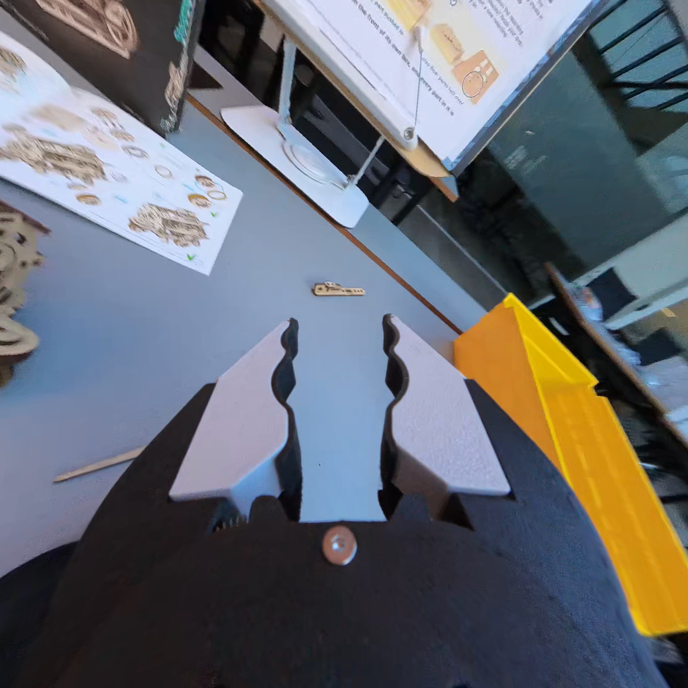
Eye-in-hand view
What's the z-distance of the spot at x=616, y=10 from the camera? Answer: The depth is 108.7 in.
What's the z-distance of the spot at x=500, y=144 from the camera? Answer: The depth is 138.0 in.
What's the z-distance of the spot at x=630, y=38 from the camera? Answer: The depth is 108.9 in.
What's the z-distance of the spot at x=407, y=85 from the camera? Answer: The depth is 12.2 in.
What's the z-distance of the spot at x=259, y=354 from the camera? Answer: The depth is 4.2 in.
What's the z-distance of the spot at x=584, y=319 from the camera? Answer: The depth is 68.9 in.
